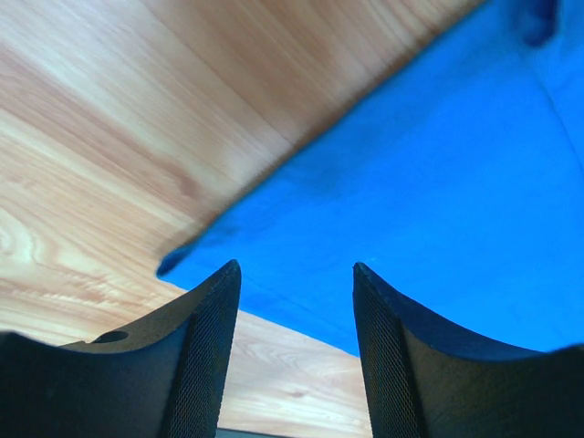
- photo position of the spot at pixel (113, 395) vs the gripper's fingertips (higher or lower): Lower.
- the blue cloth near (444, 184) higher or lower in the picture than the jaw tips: Higher.
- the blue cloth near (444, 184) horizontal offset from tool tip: Right by 6.6cm.
